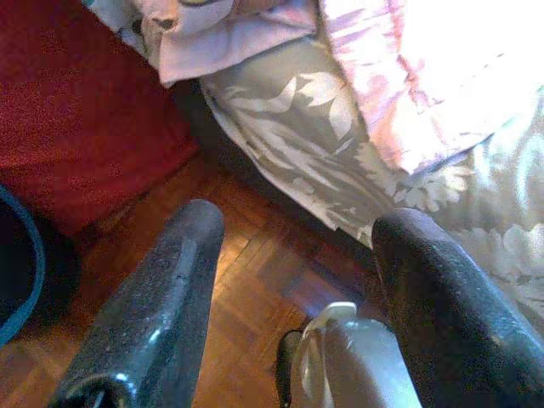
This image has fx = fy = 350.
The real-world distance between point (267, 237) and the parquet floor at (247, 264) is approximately 67 millimeters.
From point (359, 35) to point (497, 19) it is 119 millimeters.
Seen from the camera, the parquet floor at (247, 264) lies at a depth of 672 millimeters.
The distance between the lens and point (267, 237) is 688 millimeters.
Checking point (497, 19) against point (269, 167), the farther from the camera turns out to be point (269, 167).
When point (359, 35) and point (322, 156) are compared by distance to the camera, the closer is point (359, 35).
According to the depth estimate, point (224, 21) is 301 millimeters from the camera.
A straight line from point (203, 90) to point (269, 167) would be 134 millimeters long.
